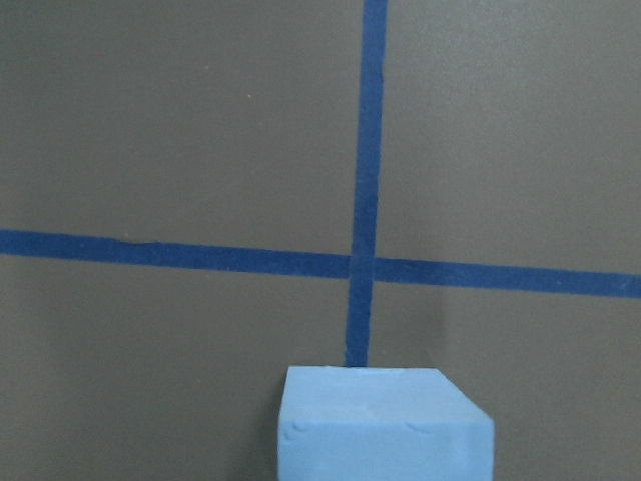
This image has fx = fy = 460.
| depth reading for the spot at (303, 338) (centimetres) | 18.9 |
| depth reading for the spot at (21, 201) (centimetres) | 19.0 |
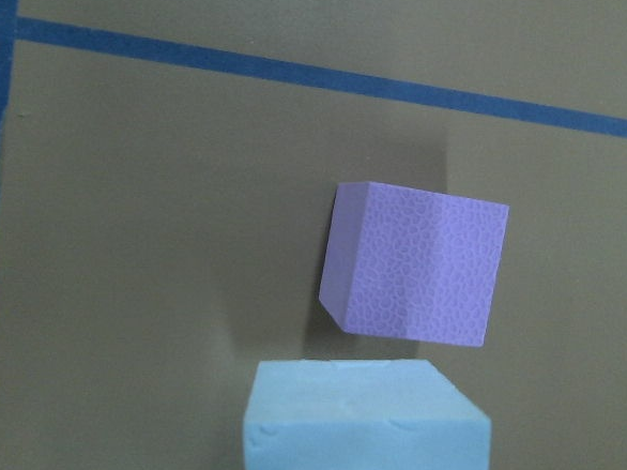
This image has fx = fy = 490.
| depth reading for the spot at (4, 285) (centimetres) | 22.9 |
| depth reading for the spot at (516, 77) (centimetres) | 25.9 |
